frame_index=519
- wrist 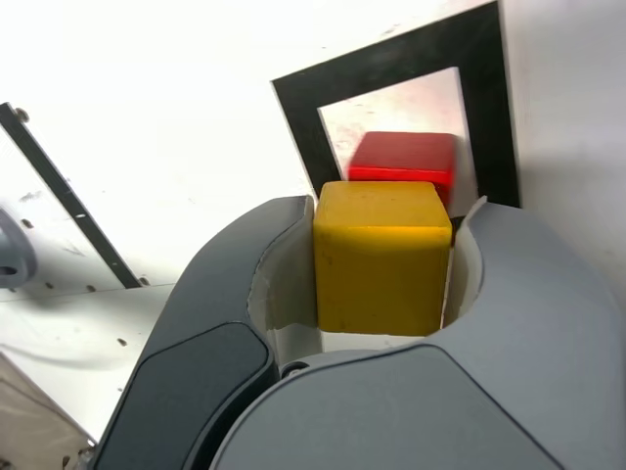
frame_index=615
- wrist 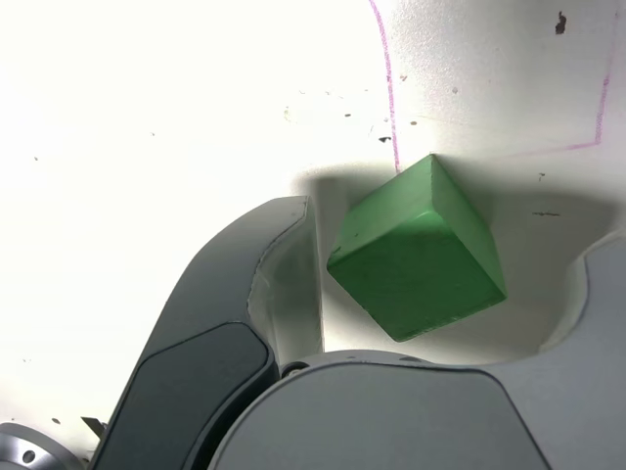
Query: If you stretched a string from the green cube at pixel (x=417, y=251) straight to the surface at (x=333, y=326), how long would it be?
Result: 0.093 meters
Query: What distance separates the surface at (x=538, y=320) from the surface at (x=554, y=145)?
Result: 0.076 meters
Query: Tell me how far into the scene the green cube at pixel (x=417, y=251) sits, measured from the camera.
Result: 0.111 meters
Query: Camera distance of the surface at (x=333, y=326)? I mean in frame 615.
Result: 0.192 meters
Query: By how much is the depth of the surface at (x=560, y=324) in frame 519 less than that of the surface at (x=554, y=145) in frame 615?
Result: 0.059 meters
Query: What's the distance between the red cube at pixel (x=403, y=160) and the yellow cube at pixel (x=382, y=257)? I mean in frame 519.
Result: 0.054 meters
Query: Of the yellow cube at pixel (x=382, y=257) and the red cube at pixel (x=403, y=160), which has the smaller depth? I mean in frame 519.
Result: the yellow cube
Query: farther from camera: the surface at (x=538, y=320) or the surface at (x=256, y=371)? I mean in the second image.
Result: the surface at (x=538, y=320)
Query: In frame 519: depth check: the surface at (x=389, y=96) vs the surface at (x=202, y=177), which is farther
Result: the surface at (x=202, y=177)
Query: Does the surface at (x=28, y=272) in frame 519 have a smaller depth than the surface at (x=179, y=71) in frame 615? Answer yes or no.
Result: no
